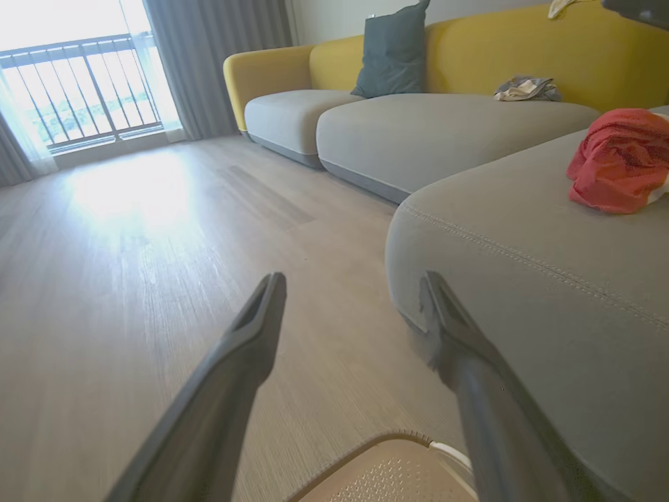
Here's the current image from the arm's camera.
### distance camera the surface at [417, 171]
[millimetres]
approx. 1103 millimetres

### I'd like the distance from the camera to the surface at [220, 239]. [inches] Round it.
approx. 52 inches

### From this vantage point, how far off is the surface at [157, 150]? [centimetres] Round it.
approx. 294 centimetres

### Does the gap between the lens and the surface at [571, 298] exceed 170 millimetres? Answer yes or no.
yes

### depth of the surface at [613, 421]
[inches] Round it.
approx. 13 inches

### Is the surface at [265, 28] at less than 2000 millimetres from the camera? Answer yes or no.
no

